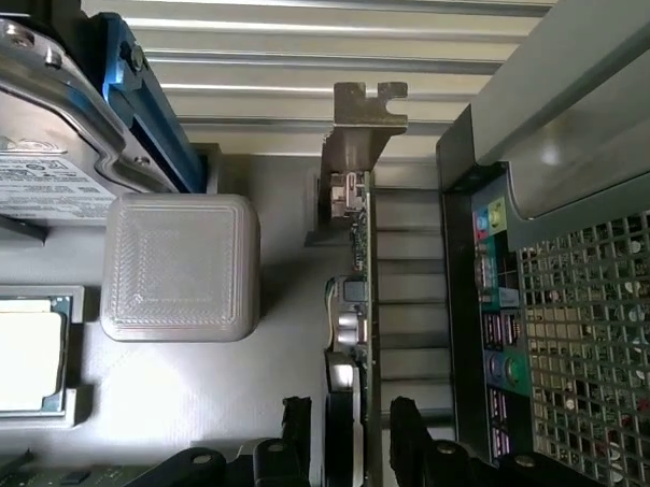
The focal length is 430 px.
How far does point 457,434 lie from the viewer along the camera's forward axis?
204 millimetres

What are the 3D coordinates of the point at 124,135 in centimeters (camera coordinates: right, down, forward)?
(-5.5, -3.0, 11.6)

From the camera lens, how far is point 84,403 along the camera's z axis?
0.647 ft

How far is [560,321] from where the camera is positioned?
0.151 m

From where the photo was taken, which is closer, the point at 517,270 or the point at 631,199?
the point at 631,199

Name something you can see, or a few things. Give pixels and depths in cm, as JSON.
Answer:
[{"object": "slatted table", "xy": [295, 54], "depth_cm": 24.9}]

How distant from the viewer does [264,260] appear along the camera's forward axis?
0.724 ft

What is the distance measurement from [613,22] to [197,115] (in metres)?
0.195

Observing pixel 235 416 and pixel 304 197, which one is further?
pixel 304 197

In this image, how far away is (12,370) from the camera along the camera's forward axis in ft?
0.620

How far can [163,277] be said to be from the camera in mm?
78

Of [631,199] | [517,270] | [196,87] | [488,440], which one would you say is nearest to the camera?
[631,199]

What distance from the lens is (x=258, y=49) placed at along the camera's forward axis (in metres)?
0.248

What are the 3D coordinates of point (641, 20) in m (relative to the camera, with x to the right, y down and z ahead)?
(0.073, -0.051, 0.099)

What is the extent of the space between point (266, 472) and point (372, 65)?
9.02 inches

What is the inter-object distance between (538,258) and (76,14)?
0.535 feet

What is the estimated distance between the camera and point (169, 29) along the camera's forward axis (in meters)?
0.246

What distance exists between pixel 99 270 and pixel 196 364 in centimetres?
7.0
